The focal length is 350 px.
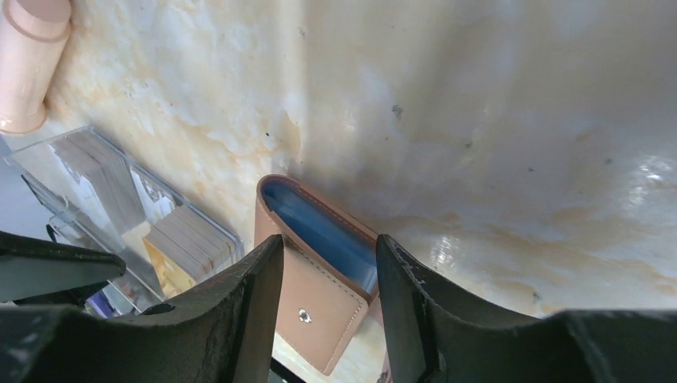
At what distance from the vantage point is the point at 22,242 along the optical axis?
0.441ft

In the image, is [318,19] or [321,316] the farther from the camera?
[321,316]

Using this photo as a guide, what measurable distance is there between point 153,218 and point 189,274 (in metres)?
0.125

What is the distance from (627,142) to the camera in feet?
0.277

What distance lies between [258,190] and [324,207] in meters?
0.031

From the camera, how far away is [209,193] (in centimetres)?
23.4

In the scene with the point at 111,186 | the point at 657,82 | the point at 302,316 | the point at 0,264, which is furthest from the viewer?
the point at 111,186

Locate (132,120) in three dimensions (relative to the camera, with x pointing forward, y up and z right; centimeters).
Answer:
(24.3, 5.2, -14.6)

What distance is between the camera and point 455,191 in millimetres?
121

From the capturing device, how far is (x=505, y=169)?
0.348ft

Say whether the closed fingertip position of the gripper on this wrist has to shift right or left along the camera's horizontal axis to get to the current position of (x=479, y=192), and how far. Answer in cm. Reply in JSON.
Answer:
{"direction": "right", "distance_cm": 5.1}

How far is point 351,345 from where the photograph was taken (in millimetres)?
235

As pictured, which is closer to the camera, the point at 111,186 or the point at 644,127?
the point at 644,127

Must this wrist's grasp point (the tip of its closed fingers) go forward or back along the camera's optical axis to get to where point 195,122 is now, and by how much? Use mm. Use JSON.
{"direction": "forward", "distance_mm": 47}

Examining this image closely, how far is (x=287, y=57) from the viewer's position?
13.2 cm

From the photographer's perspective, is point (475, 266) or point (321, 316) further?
point (321, 316)

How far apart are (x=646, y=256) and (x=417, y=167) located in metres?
0.070

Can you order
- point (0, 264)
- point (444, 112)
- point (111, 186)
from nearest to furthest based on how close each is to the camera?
point (444, 112) → point (0, 264) → point (111, 186)

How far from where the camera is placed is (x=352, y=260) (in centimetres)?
14.8

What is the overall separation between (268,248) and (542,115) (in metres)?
0.095

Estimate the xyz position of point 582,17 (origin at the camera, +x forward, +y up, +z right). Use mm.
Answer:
(77, 40, 55)

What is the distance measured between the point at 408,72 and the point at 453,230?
6.1 cm

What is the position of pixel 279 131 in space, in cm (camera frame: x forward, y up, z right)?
(15.8, 2.9, -2.7)

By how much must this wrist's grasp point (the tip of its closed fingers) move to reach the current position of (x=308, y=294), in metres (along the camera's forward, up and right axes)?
(0.011, -0.026, -0.010)

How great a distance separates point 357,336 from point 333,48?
0.579 ft

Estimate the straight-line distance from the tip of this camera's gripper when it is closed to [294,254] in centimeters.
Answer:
1.6

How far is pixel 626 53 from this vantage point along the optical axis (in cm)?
7.6
